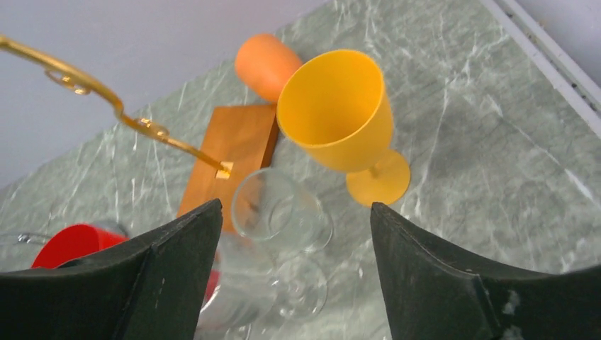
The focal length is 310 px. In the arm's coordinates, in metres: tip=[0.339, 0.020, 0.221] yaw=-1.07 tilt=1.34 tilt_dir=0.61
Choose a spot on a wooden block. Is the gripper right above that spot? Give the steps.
Wooden block: at (241, 137)
Where the gripper would land: (383, 265)
Gap right in the picture ~ -0.180 m
Gap up in the picture ~ 0.184 m
Picture right, in the arm's axes = (cos(yaw), sin(yaw)) = (cos(-1.07), sin(-1.07)) = (0.480, -0.877)
Picture up, in the arm's axes = (-sin(yaw), cos(yaw)) = (0.877, 0.480)
Move = gap right * picture right + gap up * picture up = -0.180 * (0.480, -0.877) + 0.184 * (0.877, 0.480) = (0.075, 0.246) m
New position = tip + move = (0.339, 0.020) + (0.075, 0.246) = (0.414, 0.266) m
Distance to move = sqrt(0.075**2 + 0.246**2) = 0.257 m
Lined up (within 0.02 m)? 0.257 >= 0.02, so no
